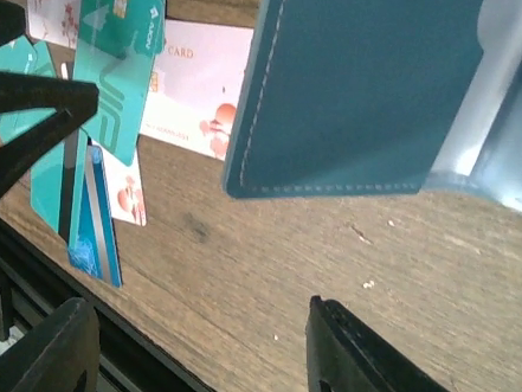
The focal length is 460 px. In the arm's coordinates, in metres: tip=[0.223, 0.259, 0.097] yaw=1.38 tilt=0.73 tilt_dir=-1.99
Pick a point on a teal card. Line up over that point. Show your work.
Teal card: at (122, 17)
Going straight down, the gripper lands at: (369, 207)
Gap right in the image: about -0.118 m
Gap up in the image: about 0.063 m
Image right, in the arm's axes = (cos(yaw), sin(yaw)) = (cos(1.38), sin(1.38)) = (0.190, 0.982)
Image up, in the arm's axes = (-sin(yaw), cos(yaw)) = (-0.982, 0.190)
Move = gap right * image right + gap up * image up = -0.118 * (0.190, 0.982) + 0.063 * (-0.982, 0.190) = (-0.084, -0.104) m
New position = tip + move = (0.223, 0.259) + (-0.084, -0.104) = (0.139, 0.155) m
Distance to move = sqrt((-0.084)^2 + (-0.104)^2) = 0.134 m
Lined up before moving (within 0.02 m)? 0.134 >= 0.02, so no
